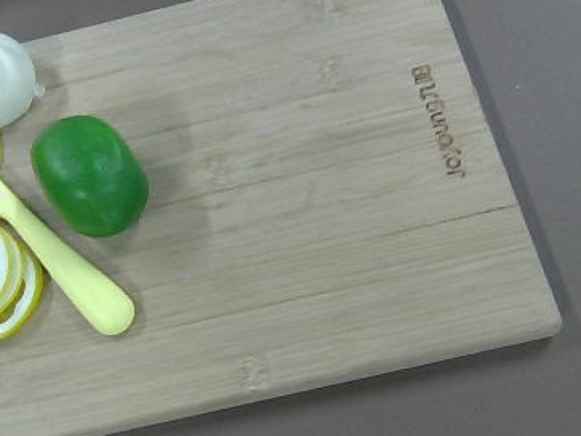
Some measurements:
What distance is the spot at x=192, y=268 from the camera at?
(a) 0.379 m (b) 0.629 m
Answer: (a) 0.379 m
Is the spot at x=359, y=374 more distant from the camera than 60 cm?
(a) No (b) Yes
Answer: (a) No
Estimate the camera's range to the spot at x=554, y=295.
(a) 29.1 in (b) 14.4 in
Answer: (b) 14.4 in
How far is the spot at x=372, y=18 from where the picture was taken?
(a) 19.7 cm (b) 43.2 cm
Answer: (b) 43.2 cm
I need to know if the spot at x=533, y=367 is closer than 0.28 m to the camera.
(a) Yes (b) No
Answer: (b) No
